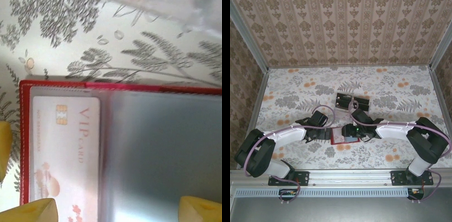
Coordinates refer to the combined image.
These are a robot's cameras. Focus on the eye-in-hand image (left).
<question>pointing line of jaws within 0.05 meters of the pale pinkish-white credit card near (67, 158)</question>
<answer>yes</answer>
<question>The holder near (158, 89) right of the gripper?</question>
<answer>yes</answer>
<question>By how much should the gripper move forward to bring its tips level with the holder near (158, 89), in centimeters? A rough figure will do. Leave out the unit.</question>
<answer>3</answer>
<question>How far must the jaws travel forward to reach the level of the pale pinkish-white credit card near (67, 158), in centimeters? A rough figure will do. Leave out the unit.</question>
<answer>4</answer>
